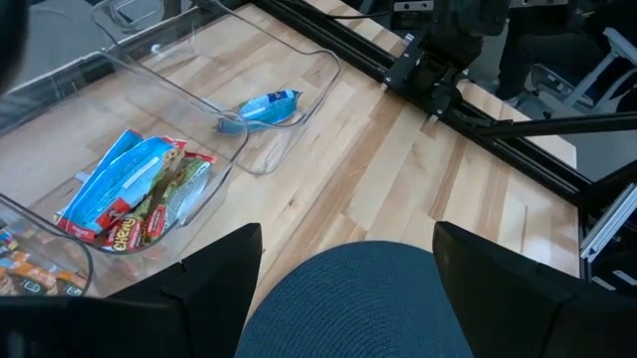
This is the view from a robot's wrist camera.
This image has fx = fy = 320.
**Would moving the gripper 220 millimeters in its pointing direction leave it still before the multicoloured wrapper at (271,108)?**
Yes.

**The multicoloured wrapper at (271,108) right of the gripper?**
No.

